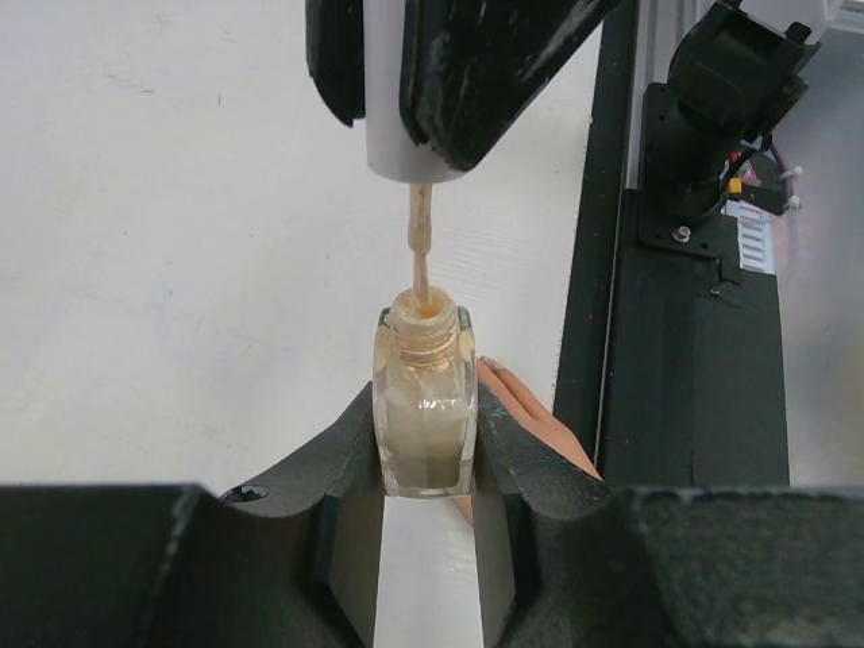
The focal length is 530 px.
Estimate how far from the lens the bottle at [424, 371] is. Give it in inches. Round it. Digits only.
4
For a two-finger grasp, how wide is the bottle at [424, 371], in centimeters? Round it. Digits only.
2
